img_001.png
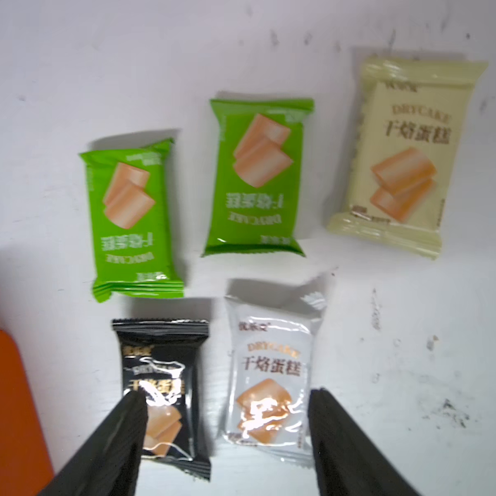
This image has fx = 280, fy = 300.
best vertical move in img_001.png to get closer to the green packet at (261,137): up
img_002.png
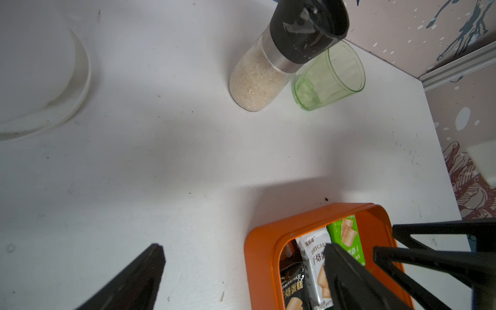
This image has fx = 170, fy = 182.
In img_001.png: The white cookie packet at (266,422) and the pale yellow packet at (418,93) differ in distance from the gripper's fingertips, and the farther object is the pale yellow packet.
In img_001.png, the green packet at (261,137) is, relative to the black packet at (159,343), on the right.
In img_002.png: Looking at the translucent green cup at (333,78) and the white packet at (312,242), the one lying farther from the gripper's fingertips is the translucent green cup.
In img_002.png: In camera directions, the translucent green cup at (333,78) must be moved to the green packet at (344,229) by 1.7 cm right, 17.9 cm down and 0.7 cm forward.
